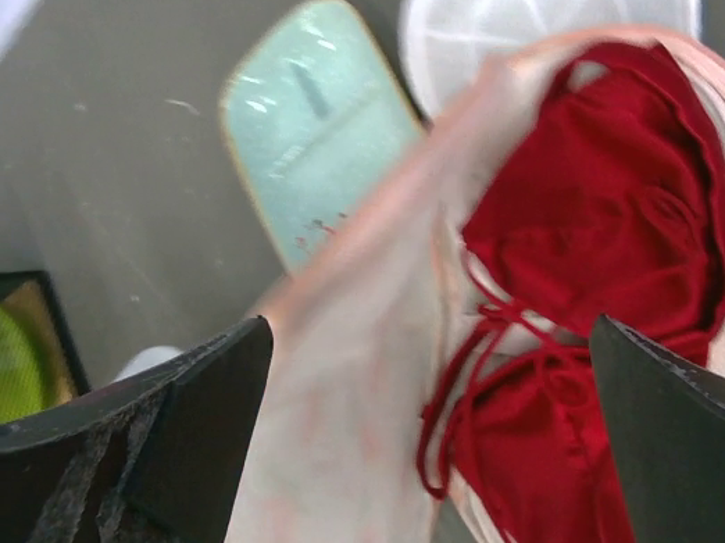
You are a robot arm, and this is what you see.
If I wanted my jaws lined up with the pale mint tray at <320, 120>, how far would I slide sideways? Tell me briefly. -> Around 8 centimetres to the left.
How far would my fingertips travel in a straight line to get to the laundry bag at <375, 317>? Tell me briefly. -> About 13 centimetres.
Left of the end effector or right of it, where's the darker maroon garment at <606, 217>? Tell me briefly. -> Should be right.
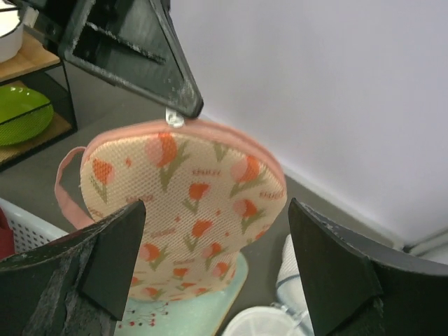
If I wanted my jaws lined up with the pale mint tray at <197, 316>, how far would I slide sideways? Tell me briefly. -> Around 4 centimetres to the left.
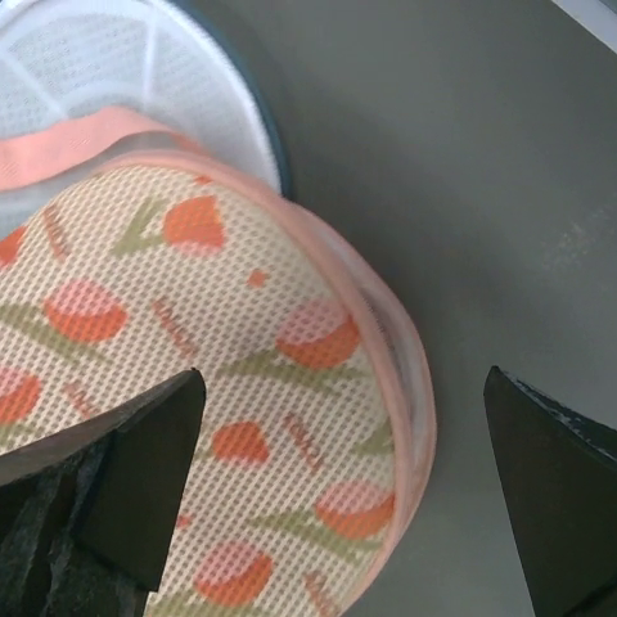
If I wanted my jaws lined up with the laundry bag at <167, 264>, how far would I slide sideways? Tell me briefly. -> Around 6 centimetres to the left.
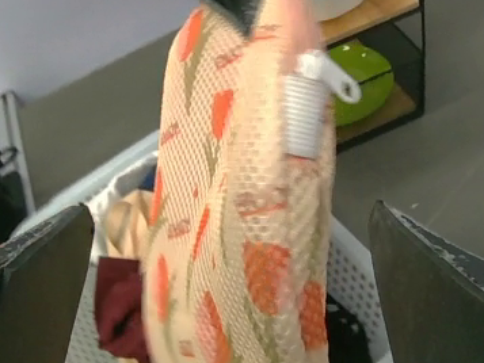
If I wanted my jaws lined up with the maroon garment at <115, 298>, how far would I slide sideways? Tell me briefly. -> Around 11 centimetres to the left.
